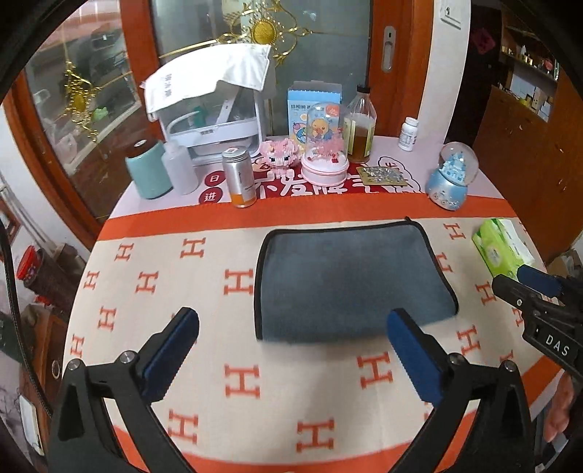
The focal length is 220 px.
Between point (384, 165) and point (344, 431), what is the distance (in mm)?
573

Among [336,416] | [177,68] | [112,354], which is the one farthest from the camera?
[177,68]

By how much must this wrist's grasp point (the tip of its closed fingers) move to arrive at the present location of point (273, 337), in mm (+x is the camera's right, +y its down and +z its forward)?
(-20, 76, 128)

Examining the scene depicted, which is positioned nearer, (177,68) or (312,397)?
(312,397)

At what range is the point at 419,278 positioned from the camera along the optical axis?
30.5 cm

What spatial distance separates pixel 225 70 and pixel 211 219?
12.23 inches

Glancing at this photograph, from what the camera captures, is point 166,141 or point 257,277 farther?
point 166,141

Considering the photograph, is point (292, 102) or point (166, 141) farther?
point (292, 102)

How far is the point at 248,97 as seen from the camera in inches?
16.28

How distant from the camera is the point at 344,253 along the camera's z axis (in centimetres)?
34.6

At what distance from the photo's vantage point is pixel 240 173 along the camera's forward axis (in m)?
0.374

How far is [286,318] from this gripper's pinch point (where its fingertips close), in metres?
0.151

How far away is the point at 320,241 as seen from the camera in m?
0.360

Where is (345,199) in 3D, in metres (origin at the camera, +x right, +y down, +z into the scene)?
(0.112, -0.094, 0.437)

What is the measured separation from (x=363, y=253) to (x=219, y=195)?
317 mm

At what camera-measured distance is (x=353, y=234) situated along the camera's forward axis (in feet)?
1.210

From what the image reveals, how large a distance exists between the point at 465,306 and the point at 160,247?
0.562 metres

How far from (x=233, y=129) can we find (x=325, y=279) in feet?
1.287

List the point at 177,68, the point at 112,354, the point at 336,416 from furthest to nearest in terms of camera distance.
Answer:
1. the point at 177,68
2. the point at 112,354
3. the point at 336,416

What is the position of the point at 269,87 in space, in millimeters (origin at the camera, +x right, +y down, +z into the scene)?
(-55, -411, 475)

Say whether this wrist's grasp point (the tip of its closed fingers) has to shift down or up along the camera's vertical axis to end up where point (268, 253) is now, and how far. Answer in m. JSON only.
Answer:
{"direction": "up", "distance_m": 0.025}

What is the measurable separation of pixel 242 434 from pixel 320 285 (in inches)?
9.23

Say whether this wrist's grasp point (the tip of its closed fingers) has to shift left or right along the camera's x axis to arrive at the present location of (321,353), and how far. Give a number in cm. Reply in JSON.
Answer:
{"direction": "right", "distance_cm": 4.0}

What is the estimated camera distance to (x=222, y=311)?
30.6 cm

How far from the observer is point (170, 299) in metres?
0.317

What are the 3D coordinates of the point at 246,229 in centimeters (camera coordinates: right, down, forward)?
(-7.8, -3.1, 39.9)

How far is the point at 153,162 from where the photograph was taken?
1.330ft
